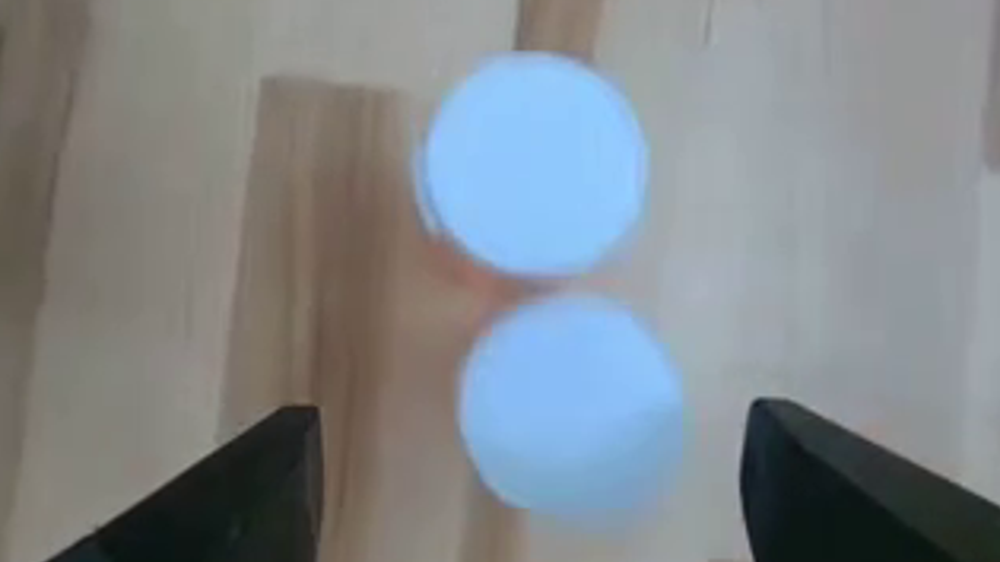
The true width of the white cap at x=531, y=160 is 26 millimeters.
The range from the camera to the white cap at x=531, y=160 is 119 millimeters.
